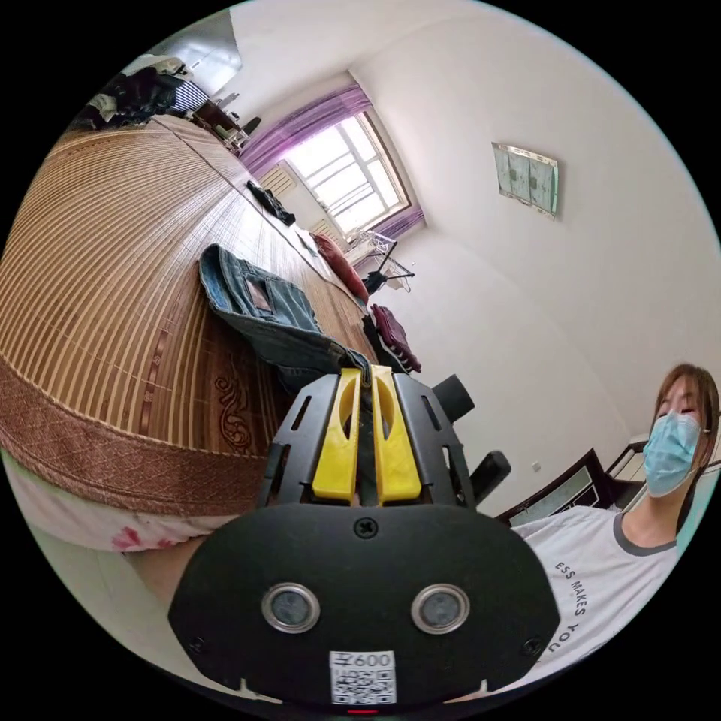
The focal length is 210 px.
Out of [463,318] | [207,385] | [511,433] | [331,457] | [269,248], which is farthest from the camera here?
[463,318]

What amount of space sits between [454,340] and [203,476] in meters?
4.145

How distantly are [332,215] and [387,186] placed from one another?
170.1cm

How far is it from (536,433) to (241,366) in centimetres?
383.6

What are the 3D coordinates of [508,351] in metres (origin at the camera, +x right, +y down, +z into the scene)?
(2.548, -0.292, 3.249)

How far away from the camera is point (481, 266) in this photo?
402.0 cm

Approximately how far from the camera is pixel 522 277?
3.239m

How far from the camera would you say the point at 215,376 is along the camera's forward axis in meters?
0.282

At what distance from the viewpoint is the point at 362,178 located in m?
3.974

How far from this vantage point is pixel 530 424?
268.3 cm

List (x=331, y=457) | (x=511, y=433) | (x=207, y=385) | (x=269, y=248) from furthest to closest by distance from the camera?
(x=511, y=433), (x=269, y=248), (x=207, y=385), (x=331, y=457)

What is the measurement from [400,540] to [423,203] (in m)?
6.498

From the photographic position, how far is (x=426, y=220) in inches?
198.01

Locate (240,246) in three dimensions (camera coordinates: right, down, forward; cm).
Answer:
(-40.7, -40.0, 56.1)

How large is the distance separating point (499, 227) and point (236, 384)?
4.696 m

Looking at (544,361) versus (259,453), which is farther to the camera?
(544,361)

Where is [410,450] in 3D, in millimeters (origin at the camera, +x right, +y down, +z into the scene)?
(18, 32, 78)

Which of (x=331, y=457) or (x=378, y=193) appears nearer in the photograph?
(x=331, y=457)

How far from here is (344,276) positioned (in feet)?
6.359

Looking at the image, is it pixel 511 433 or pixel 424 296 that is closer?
pixel 511 433

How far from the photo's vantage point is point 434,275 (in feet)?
14.857

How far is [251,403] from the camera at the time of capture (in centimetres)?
32.1

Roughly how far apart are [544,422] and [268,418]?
384.5 centimetres
